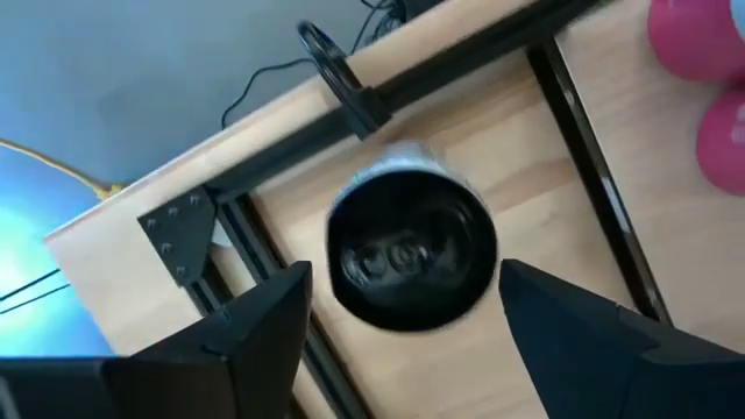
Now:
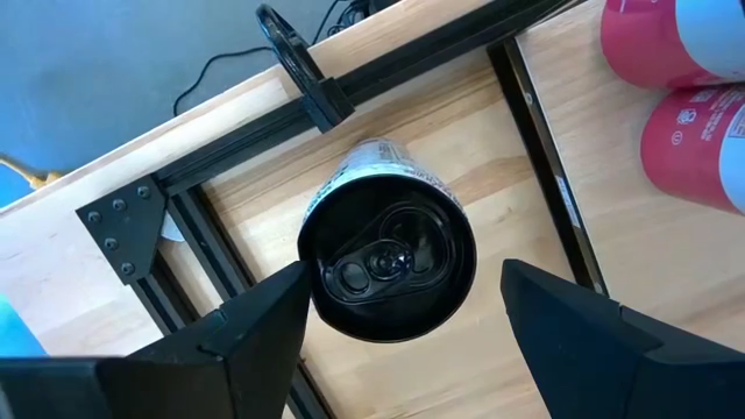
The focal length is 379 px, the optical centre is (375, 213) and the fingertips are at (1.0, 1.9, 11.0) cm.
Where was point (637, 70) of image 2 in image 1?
[688, 65]
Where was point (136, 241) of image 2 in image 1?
[189, 246]
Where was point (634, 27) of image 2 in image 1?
[684, 20]
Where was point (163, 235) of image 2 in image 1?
[213, 241]
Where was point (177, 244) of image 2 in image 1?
[226, 250]
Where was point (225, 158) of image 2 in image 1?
[269, 168]
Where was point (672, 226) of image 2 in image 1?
[736, 229]
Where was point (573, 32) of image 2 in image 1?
[617, 28]
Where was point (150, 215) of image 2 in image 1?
[202, 222]
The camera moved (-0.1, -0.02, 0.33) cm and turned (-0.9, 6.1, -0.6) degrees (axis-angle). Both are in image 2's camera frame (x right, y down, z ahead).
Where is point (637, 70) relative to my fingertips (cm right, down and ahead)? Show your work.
Match in image 1: (688, 65)
Lens distortion: small
Without the rotation = (688, 65) rotated by (0.9, -6.1, 0.6) degrees = (628, 73)
Parallax in x = 628 − 637 = -9 px, too small to triangulate
Estimated depth ≈ 18.5 cm
Right of the camera ≈ 13.0 cm
Down from the camera ≈ -7.1 cm
From the fingertips = (right, down, depth) − fingertips = (13.0, -7.1, 18.5) − (1.0, 1.9, 11.0) = (12.0, -9.0, 7.5) cm
Between the fingers? no
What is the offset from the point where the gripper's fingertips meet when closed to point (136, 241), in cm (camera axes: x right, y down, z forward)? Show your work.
Match in image 1: (189, 246)
Lens distortion: small
Without the rotation = (189, 246) rotated by (0.9, -6.1, 0.6) degrees = (136, 240)
Parallax in y = 240 − 241 = -1 px, too small to triangulate
Estimated depth ≈ 24.5 cm
Right of the camera ≈ -15.6 cm
Down from the camera ≈ 1.9 cm
From the fingertips = (right, down, depth) − fingertips = (-15.6, 1.9, 24.5) − (1.0, 1.9, 11.0) = (-16.6, 0.0, 13.5) cm
Between the fingers? no
